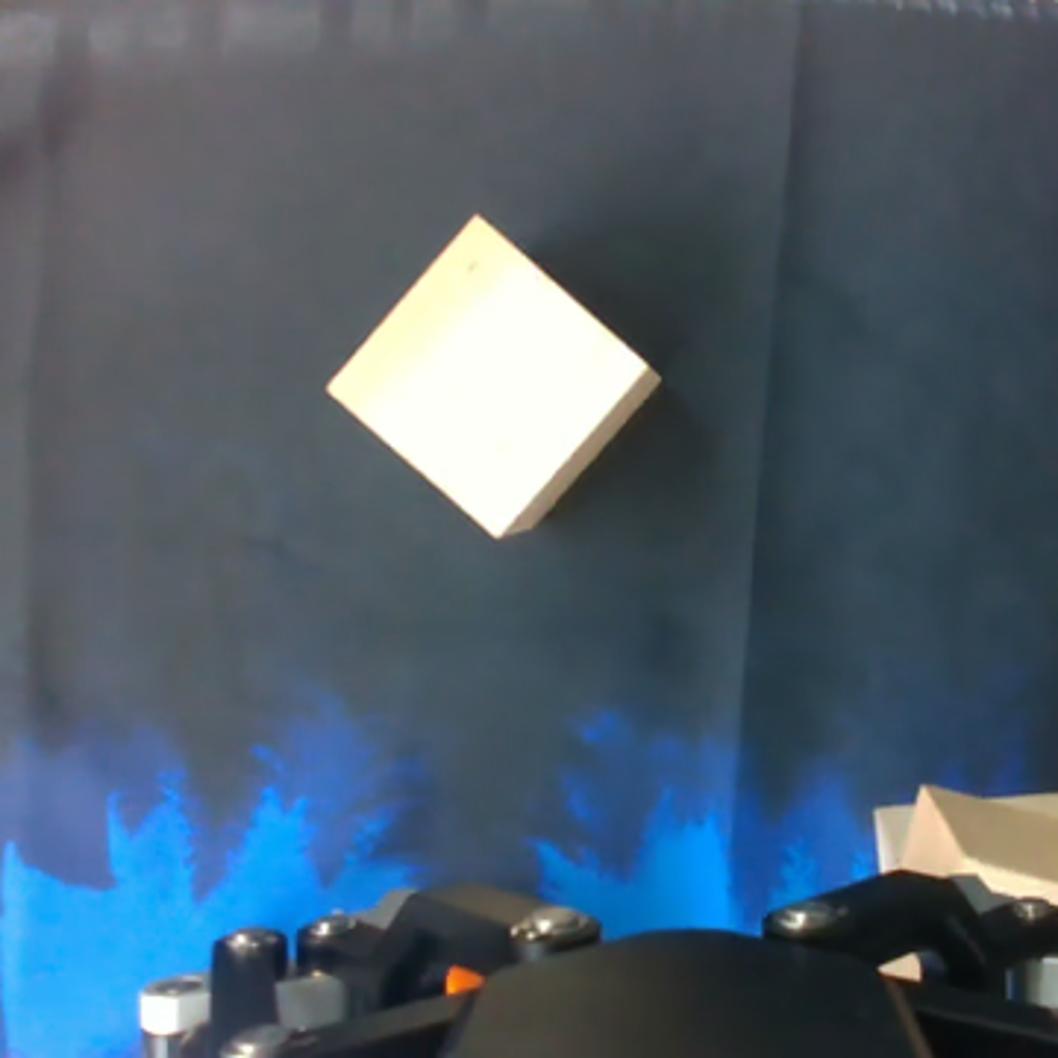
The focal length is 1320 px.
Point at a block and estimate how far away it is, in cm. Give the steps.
Pixel: (492, 380)
Opposite edges: (399, 300), (585, 463)
Size in the image = sqrt((585 - 399)^2 + (463 - 300)^2) = 247 px
True size ≈ 6.3 cm
Distance from the camera = focal length * true size / size in the image = 1320 * 6.3 / 247 = 33.7 cm
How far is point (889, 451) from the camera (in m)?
0.399
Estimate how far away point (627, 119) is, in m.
0.396
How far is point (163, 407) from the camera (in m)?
0.404
